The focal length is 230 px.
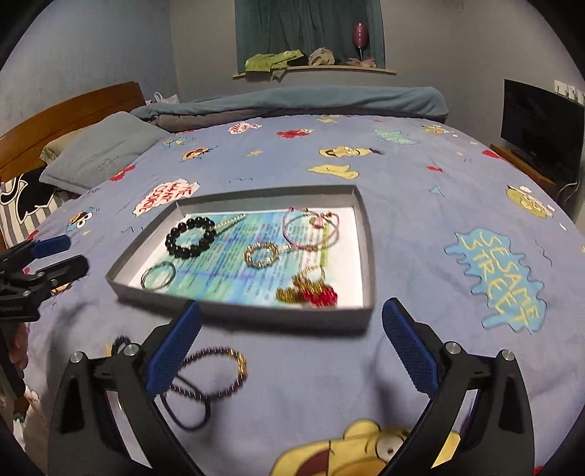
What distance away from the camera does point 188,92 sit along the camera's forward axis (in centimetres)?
188.5

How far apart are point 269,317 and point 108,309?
220 mm

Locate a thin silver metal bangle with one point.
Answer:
(158, 275)

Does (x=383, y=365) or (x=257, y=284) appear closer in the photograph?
(x=383, y=365)

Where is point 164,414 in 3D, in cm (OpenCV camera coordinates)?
(-10.1, 14.1, 11.9)

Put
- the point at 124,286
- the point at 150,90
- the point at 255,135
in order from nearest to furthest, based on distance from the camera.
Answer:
the point at 124,286 → the point at 255,135 → the point at 150,90

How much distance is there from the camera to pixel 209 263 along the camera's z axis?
10.00 inches

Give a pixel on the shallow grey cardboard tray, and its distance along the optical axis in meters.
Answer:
(370, 256), 0.185 meters

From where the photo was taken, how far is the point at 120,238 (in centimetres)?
33.1

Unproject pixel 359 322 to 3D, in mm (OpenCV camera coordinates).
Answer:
(51, 59, 151)

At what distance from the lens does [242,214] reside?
32.8 centimetres

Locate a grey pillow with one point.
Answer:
(99, 150)

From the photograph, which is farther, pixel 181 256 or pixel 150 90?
pixel 150 90

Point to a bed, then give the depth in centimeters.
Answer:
(402, 205), 29.7 centimeters

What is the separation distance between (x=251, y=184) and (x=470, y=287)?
14.95 inches

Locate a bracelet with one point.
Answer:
(190, 236)

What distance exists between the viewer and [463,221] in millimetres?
247

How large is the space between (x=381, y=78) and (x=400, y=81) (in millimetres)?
199

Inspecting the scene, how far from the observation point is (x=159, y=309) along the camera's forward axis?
7.88 inches

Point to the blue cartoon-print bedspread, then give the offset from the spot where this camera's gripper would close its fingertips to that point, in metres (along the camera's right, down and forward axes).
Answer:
[421,205], offset (0.195, -0.088, 0.163)

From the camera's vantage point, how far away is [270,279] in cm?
22.2

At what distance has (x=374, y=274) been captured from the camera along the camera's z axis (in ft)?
0.531

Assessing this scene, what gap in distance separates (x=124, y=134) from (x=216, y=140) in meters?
0.590
